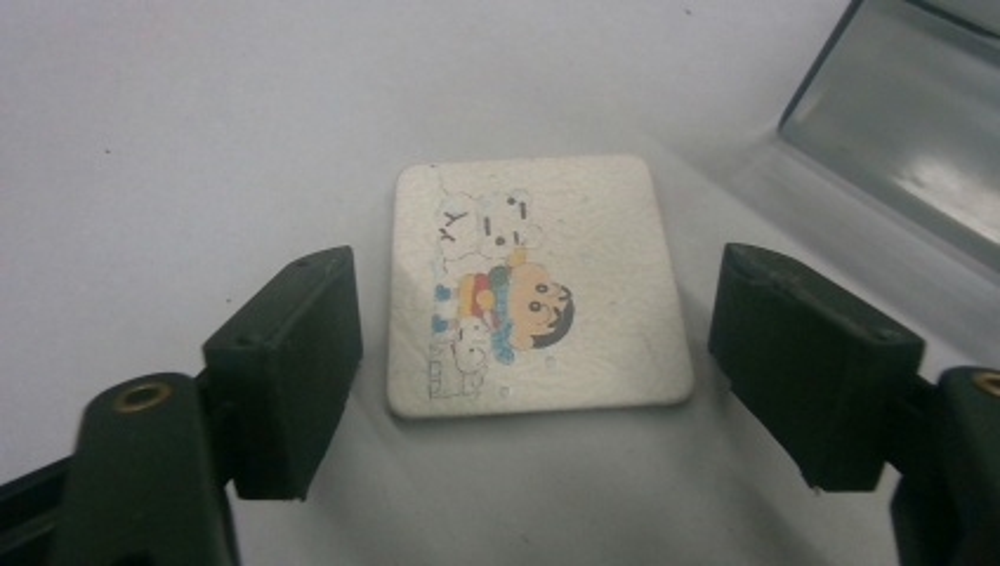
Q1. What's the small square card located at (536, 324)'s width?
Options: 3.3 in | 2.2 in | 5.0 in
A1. 2.2 in

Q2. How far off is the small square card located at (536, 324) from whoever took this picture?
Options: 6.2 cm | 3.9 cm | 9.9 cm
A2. 9.9 cm

